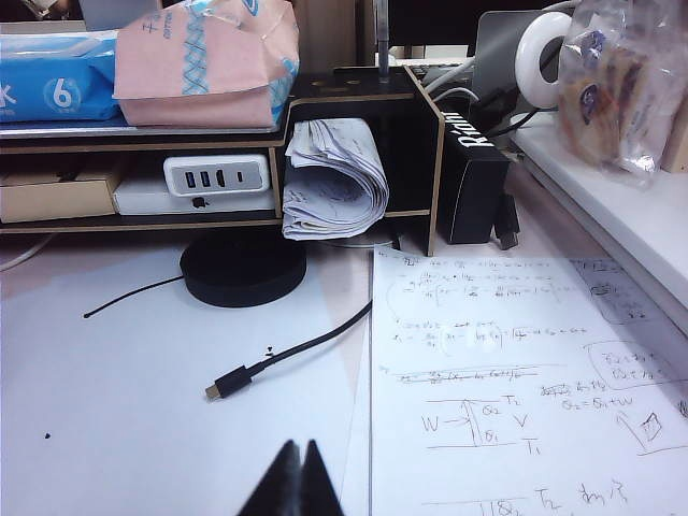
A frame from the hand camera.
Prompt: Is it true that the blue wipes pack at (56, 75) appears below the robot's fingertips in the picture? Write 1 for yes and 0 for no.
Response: 0

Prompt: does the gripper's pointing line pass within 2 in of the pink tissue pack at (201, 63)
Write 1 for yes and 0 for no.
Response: 0

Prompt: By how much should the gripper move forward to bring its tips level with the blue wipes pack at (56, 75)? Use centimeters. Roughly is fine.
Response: 29

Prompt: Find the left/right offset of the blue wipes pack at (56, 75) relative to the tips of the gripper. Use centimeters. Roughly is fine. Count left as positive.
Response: 20

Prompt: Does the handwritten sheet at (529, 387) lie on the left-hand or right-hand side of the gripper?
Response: right

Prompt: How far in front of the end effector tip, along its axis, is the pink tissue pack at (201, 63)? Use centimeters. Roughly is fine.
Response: 29

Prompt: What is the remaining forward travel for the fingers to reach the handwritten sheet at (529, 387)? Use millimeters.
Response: 150

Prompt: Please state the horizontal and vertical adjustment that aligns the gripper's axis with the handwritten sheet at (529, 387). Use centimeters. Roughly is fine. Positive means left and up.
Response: [-11, -14]

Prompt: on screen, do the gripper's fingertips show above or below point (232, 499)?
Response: above

